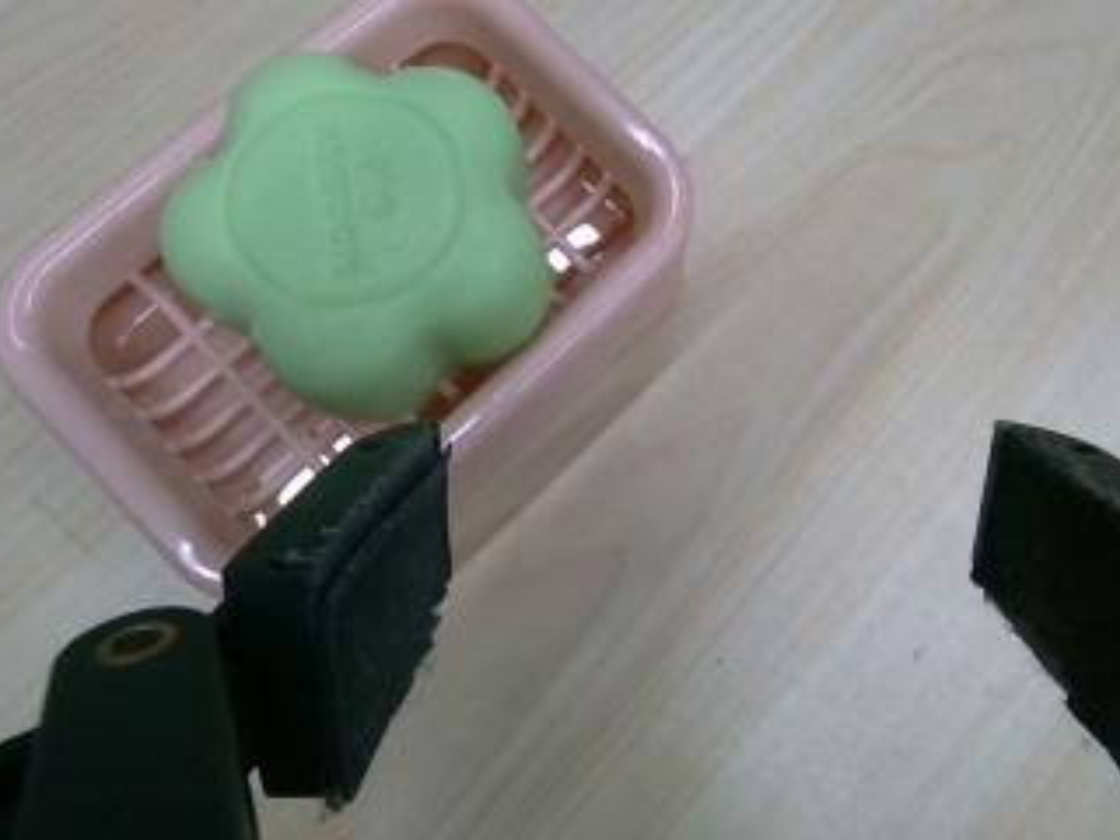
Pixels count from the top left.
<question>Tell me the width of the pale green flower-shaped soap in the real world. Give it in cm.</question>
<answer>~6.3 cm</answer>
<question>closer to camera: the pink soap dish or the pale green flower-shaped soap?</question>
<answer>The pale green flower-shaped soap</answer>
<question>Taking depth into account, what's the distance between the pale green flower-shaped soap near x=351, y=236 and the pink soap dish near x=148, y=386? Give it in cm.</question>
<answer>~6.3 cm</answer>
